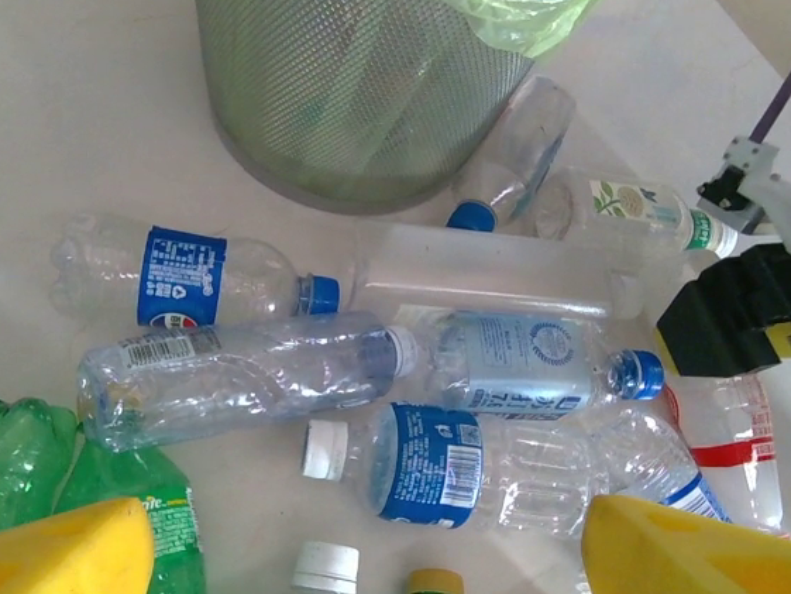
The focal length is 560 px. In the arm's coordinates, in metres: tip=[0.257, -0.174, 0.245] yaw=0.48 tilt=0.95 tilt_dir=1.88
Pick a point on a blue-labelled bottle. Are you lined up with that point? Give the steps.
Blue-labelled bottle: at (126, 270)
Going straight down, the gripper lands at: (268, 580)
Error right in the image ≈ -0.088 m
Error up in the image ≈ 0.144 m
Image right, in the arm's axes = (cos(yaw), sin(yaw)) = (cos(0.48), sin(0.48)) = (0.887, 0.462)
Image up, in the arm's axes = (-sin(yaw), cos(yaw)) = (-0.462, 0.887)
Move = error right · image right + error up · image up = -0.088 · (0.887, 0.462) + 0.144 · (-0.462, 0.887) = (-0.145, 0.087) m
Target = tip + move = (0.257, -0.174) + (-0.145, 0.087) = (0.112, -0.087) m
Length of the move = √((-0.145)² + 0.087²) = 0.169 m
Lined up (within 0.02 m)? 0.169 ≥ 0.02, so no
